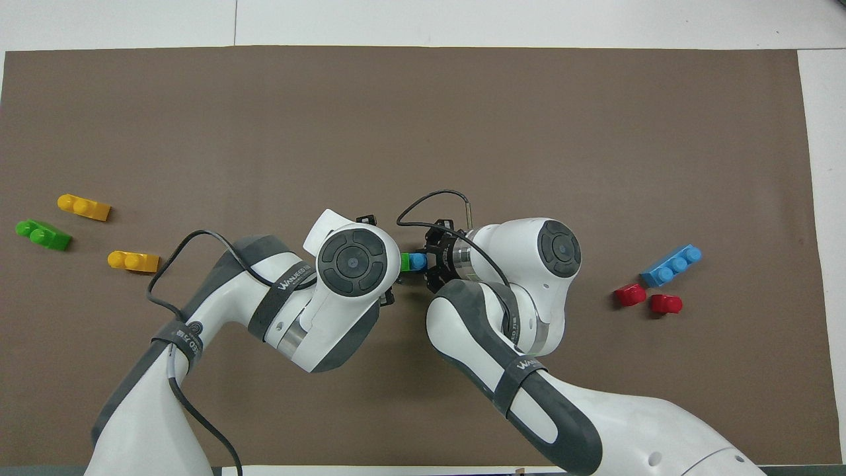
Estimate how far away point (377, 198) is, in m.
0.872
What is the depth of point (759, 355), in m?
0.835
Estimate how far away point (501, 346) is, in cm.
46.3
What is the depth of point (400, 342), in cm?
83.8
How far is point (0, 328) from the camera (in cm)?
84.2
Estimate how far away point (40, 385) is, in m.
0.824
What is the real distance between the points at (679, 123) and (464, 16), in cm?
47.4
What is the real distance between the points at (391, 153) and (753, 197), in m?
0.697
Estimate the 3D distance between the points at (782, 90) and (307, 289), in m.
0.980
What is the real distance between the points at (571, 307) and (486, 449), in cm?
30.1
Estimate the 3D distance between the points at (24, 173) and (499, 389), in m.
0.990
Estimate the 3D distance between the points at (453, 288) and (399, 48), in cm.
57.7
